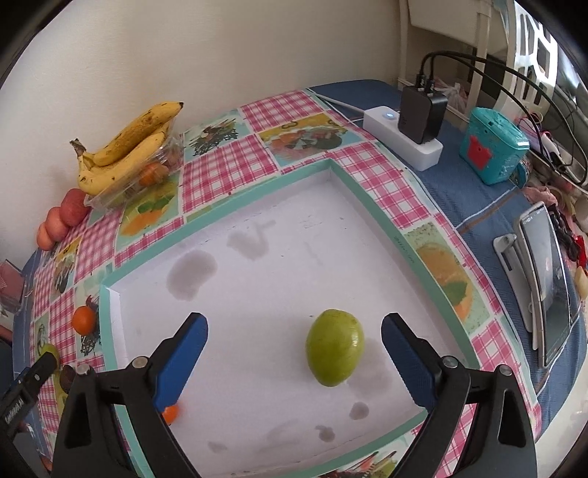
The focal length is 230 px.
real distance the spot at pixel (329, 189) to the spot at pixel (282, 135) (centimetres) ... 14
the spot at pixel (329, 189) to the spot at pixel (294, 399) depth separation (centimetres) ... 8
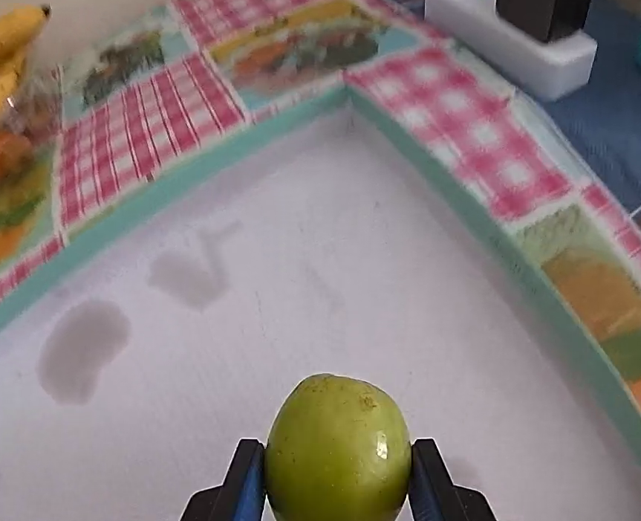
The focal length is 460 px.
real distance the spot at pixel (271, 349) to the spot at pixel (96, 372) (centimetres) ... 9
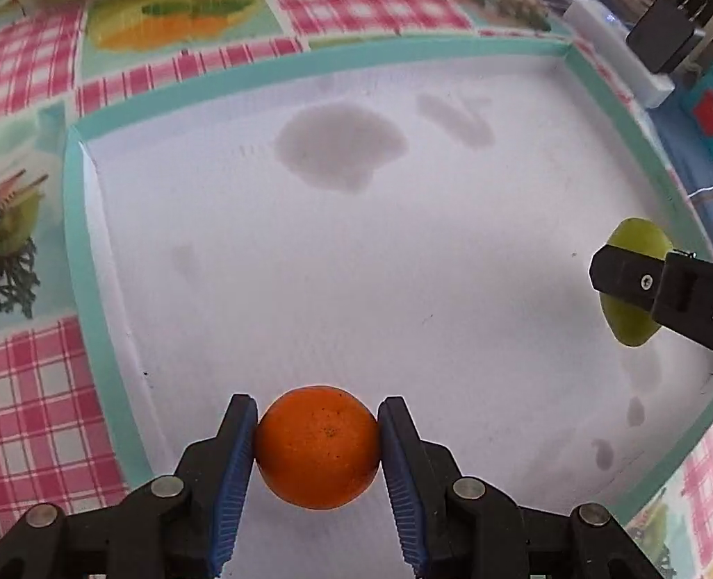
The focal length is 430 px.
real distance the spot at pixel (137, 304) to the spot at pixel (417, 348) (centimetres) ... 11
